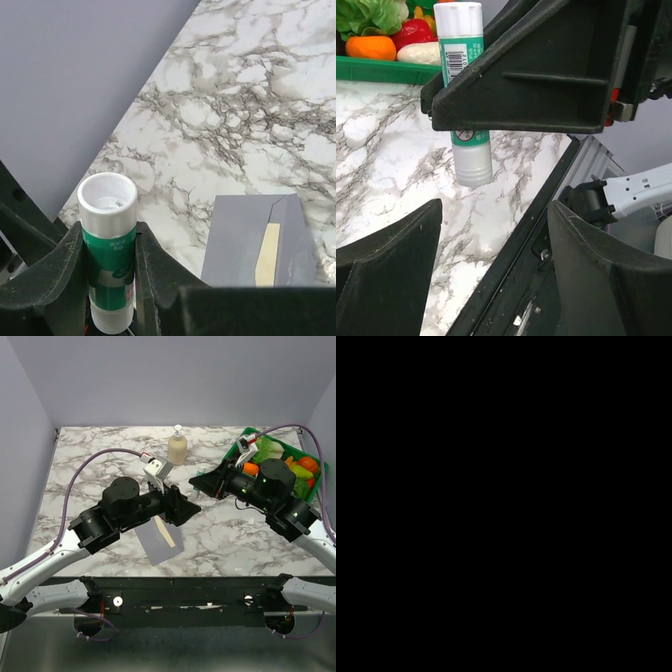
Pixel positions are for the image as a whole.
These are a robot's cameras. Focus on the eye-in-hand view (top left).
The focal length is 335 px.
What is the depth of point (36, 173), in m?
0.78
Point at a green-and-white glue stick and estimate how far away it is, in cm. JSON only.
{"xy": [107, 244], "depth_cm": 11.3}
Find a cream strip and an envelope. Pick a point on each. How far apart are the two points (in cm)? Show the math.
Cream strip: pixel (267, 252), depth ≈ 45.3 cm
Envelope: pixel (252, 244), depth ≈ 47.2 cm
Offset in the image plane ≈ 1.6 cm
Depth offset = 47.2 - 45.3 = 1.9 cm
Straight-line distance = sqrt(offset in the image plane^2 + depth offset^2) = sqrt(1.6^2 + 1.9^2) = 2.5 cm
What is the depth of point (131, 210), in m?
0.11
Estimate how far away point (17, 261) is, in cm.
23.0
